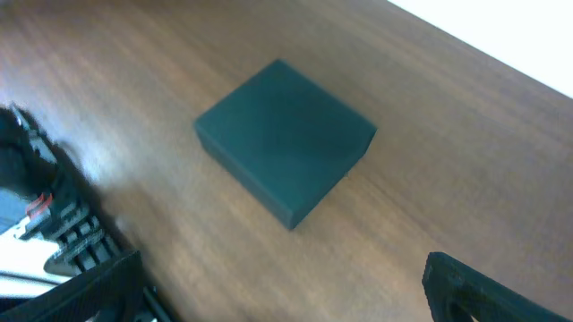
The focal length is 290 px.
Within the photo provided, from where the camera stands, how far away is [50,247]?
1.377 feet

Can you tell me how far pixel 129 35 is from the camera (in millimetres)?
644

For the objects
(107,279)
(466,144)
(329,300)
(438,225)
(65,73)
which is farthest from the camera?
(65,73)

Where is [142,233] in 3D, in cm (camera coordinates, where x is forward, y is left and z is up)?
(43.8, 21.4, -11.1)

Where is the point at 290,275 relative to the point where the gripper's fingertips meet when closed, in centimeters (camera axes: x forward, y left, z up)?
(31.2, -1.0, -12.7)

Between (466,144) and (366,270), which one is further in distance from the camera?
(466,144)

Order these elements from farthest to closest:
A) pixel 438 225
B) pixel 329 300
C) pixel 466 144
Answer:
pixel 466 144
pixel 438 225
pixel 329 300

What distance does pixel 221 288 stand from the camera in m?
0.401

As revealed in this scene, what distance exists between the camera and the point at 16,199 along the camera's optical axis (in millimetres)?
448

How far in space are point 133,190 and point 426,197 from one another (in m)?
0.470

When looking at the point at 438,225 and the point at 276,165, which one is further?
the point at 438,225

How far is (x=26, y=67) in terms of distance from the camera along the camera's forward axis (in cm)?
60.2

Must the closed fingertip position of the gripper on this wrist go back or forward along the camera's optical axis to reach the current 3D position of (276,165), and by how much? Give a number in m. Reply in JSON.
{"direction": "forward", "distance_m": 0.297}

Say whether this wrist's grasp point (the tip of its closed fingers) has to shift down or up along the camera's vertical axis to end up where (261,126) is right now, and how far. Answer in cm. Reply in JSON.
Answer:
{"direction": "up", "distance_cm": 8.3}

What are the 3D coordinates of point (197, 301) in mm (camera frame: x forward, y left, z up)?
(393, 118, -194)

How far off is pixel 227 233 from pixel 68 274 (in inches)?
8.80

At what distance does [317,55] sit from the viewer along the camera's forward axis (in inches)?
23.85

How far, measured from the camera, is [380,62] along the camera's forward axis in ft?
1.948

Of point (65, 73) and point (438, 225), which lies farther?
point (65, 73)

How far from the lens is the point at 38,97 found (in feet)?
1.850

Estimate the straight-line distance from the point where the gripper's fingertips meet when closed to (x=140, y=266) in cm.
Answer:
4.6

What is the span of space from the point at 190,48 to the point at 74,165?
1.052 ft

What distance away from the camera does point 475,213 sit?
445 mm

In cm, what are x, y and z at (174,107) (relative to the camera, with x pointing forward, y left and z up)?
(54.7, 20.7, 9.9)

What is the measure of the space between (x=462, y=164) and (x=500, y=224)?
0.351 ft

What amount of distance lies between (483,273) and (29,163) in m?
0.644

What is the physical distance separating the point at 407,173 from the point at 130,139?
484mm
